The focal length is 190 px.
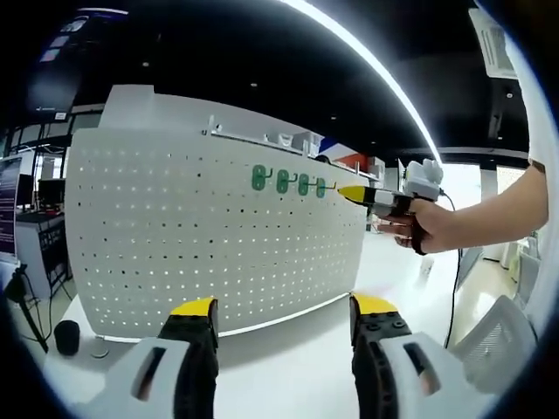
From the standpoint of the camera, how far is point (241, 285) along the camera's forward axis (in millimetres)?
318

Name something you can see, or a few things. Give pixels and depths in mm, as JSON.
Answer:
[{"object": "white table", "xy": [288, 367], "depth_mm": 237}, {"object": "white pegboard mounting plate", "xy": [175, 253], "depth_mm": 247}]

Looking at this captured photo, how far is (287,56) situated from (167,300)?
2.49 metres

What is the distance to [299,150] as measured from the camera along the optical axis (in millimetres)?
2769

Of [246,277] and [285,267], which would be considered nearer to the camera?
[246,277]

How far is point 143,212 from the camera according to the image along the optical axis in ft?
0.70

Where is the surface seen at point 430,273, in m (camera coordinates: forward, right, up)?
(0.654, 0.726, -0.297)

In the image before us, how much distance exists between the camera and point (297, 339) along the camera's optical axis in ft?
1.05

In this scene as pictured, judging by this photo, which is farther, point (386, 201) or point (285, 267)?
point (285, 267)

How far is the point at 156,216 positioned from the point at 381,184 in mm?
5260

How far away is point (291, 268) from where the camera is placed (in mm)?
380

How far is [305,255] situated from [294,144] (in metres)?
2.83

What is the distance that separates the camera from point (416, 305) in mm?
412

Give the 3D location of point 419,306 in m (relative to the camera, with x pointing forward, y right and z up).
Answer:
(0.397, 0.425, -0.289)

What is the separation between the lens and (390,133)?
3292 mm

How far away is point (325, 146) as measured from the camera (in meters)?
3.90

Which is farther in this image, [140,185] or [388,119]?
[388,119]

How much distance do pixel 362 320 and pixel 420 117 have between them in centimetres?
335.9
